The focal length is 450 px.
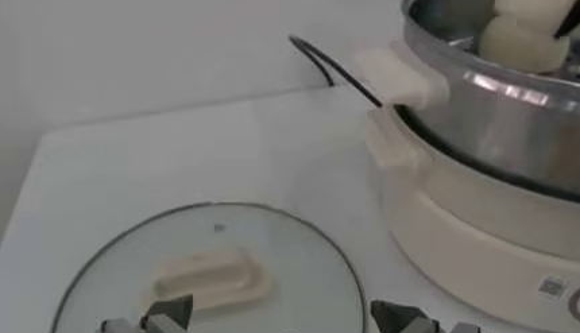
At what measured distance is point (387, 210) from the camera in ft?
1.472

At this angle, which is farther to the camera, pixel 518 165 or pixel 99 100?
pixel 99 100

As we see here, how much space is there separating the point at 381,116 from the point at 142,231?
26.7 centimetres

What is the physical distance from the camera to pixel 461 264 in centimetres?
36.6

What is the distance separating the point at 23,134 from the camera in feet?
2.042

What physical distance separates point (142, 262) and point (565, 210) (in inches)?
13.89

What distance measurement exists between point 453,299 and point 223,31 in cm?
44.5

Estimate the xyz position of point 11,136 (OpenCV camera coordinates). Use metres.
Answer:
(-0.405, -0.044, 0.620)

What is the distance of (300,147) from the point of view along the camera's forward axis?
57.9 cm

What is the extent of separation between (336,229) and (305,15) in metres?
0.325

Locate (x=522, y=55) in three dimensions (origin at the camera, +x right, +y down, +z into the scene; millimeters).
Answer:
(177, -83, 356)

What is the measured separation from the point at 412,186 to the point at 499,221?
0.257 feet

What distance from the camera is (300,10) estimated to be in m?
0.629

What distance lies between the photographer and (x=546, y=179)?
0.947ft

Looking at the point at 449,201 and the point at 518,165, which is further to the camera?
the point at 449,201

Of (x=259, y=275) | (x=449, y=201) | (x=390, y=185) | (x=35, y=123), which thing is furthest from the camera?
(x=35, y=123)

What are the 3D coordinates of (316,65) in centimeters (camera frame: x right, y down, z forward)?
(3.8, -15.0, 68.1)

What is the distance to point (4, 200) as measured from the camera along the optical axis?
666mm

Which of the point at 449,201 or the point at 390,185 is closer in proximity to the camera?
the point at 449,201

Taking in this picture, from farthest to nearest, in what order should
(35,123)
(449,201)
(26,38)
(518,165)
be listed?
1. (35,123)
2. (26,38)
3. (449,201)
4. (518,165)

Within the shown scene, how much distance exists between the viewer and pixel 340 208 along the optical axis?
488mm

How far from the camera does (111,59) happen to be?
0.601 m

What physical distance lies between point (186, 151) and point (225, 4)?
202 mm
